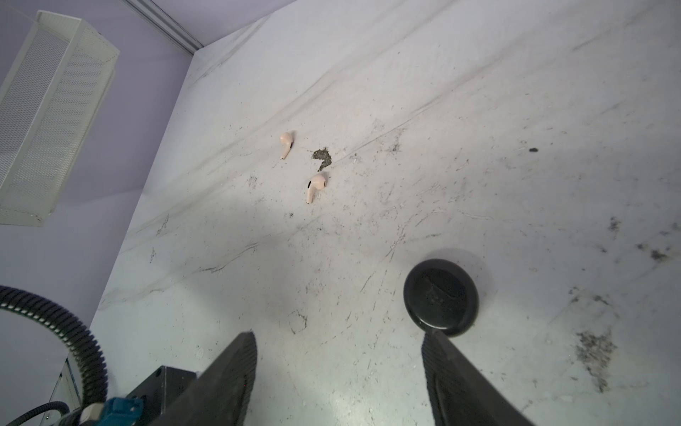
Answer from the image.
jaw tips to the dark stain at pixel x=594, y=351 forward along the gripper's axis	25 mm
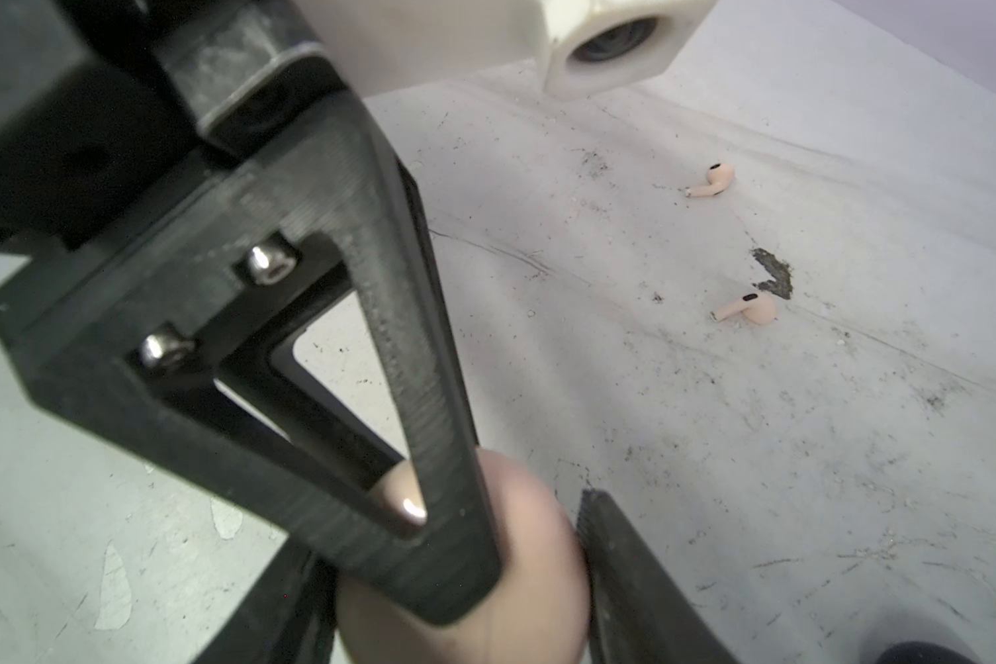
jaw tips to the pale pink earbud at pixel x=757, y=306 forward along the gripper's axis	141 mm
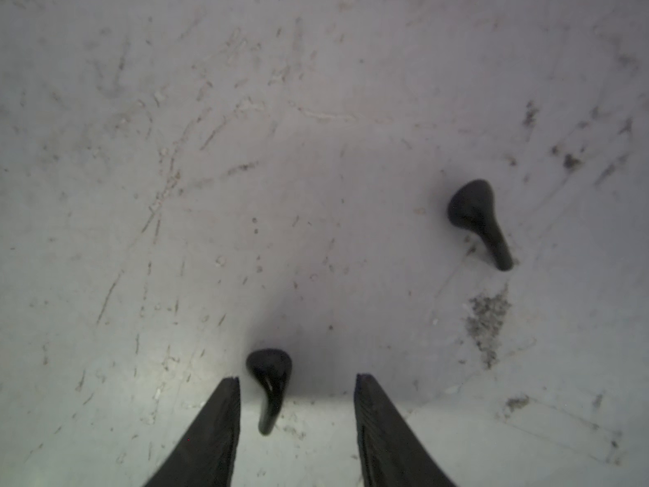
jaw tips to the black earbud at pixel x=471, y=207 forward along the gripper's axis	23 mm
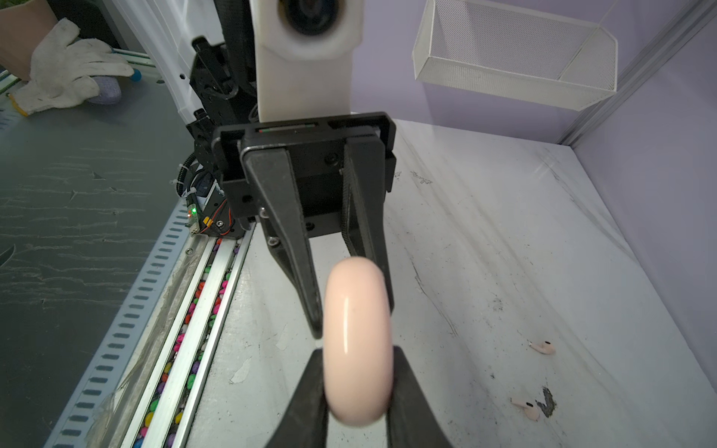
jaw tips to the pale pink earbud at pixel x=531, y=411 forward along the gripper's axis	122 mm
